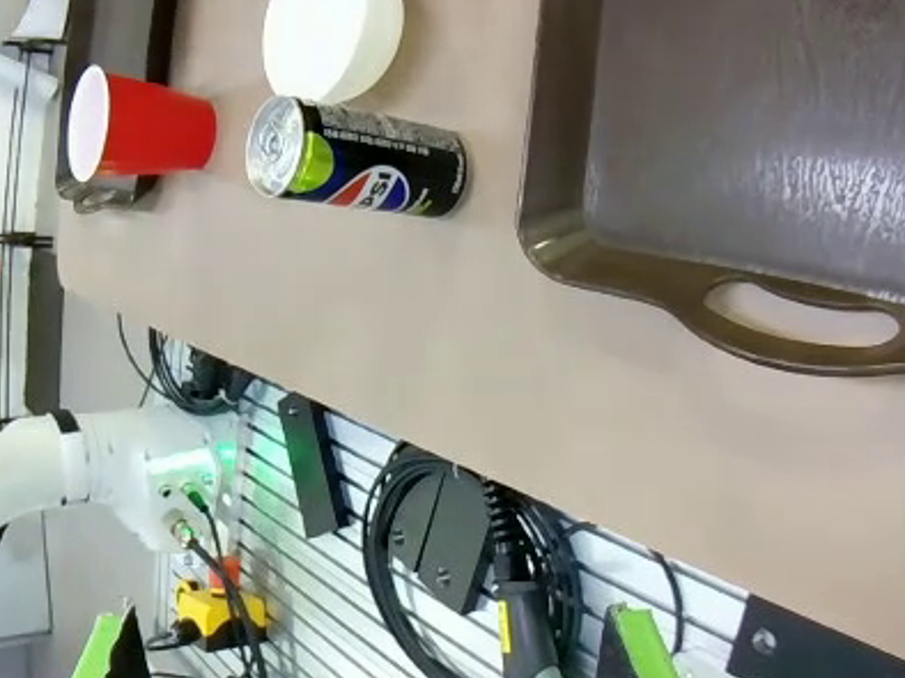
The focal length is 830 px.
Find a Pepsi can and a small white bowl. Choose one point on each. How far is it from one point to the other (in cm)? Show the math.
Pepsi can: pixel (313, 152), depth ≈ 38.9 cm
Small white bowl: pixel (334, 21), depth ≈ 46.1 cm
Difference in the image plane ≈ 10.6 cm
Depth difference = 46.1 - 38.9 = 7.2 cm
Distance = √(difference in the image plane² + depth difference²) = √(10.6² + 7.2²) = 12.8 cm
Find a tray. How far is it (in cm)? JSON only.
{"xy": [814, 54], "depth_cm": 28.3}
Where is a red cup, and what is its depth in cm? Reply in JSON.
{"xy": [129, 129], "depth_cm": 64.8}
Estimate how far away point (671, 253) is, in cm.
35.1
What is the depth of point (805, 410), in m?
0.307
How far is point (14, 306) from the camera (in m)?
3.976
